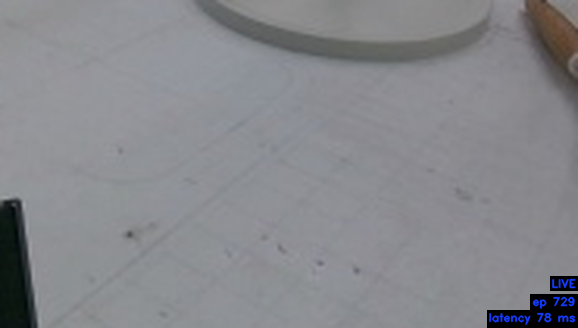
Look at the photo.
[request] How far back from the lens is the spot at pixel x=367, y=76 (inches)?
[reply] 15.7
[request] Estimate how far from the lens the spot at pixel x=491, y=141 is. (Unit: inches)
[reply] 13.8
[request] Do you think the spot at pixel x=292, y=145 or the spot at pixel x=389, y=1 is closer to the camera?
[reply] spot at pixel x=292, y=145
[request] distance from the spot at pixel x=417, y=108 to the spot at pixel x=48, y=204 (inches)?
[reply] 7.9
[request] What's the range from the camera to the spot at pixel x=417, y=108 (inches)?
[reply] 14.7
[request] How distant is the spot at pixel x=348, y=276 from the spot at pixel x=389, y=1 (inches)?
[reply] 9.9
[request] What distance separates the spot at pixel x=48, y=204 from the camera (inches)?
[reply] 11.0
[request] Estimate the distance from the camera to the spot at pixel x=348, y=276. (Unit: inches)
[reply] 10.3
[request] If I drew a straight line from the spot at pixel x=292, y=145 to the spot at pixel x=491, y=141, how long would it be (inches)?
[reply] 4.2
